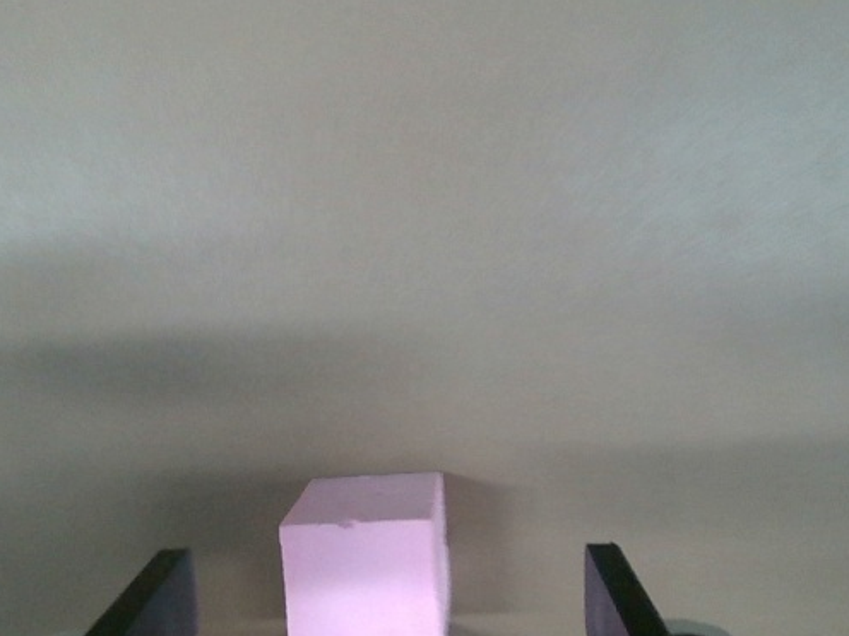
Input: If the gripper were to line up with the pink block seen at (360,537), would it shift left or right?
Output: Hmm, left.
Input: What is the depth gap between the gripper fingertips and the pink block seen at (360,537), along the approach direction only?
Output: 0.084m forward.
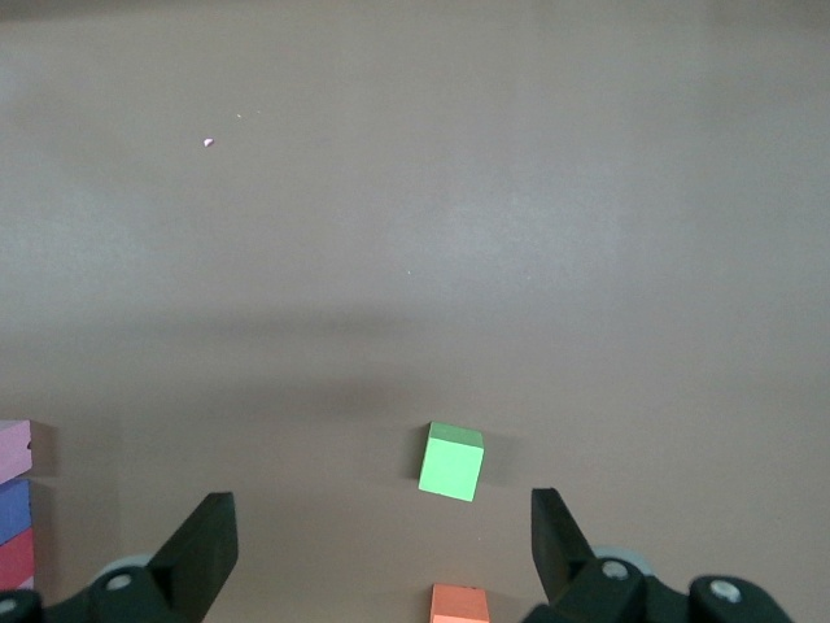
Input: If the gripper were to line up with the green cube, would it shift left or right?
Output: Hmm, right.
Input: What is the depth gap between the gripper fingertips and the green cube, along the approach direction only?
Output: 0.359m forward.
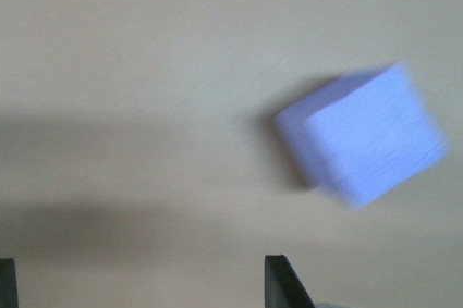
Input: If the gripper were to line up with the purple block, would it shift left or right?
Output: Hmm, right.
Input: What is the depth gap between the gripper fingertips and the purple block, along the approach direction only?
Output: 0.070m forward.
